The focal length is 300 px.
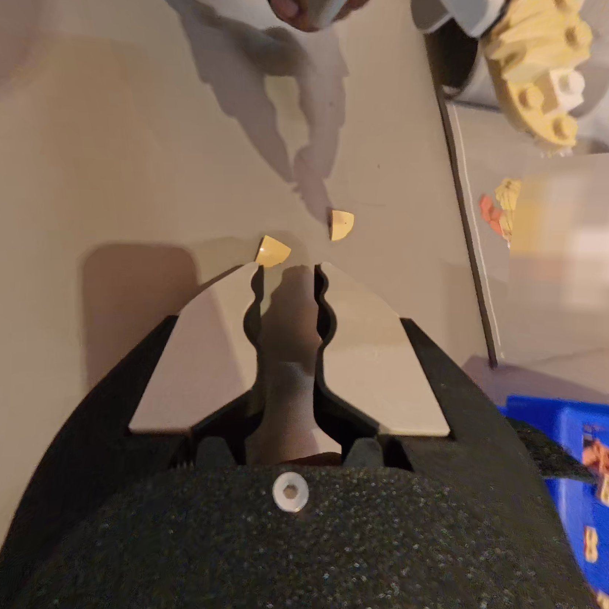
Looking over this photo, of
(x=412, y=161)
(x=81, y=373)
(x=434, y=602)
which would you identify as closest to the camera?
(x=434, y=602)

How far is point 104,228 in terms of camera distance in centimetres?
12.8

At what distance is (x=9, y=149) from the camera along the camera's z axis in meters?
0.117

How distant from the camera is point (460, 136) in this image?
20.7 centimetres

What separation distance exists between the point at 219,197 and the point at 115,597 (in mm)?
145

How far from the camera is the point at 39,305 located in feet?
0.383

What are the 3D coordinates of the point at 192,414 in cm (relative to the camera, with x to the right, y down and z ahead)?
(-2.5, 2.4, 6.6)

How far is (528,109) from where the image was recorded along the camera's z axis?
67mm

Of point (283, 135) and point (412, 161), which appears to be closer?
point (283, 135)

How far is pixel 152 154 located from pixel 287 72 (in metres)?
0.098

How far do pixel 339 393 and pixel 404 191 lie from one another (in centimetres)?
16.2

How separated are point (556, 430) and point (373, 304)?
0.109 metres

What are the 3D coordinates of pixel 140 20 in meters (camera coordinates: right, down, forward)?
(-0.086, -0.150, 0.142)

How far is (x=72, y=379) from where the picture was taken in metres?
0.118

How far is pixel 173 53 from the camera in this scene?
0.481 feet

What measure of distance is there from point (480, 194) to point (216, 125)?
0.181 m

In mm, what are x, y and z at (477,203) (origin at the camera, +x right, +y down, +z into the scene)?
(119, -71, 207)

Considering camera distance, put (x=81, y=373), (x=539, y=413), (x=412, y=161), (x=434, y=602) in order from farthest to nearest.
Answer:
1. (x=412, y=161)
2. (x=539, y=413)
3. (x=81, y=373)
4. (x=434, y=602)

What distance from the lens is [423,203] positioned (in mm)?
195

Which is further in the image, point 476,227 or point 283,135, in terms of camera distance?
point 476,227

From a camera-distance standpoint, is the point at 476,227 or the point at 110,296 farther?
the point at 476,227

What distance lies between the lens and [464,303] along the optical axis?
0.197m

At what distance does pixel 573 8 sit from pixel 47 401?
194mm
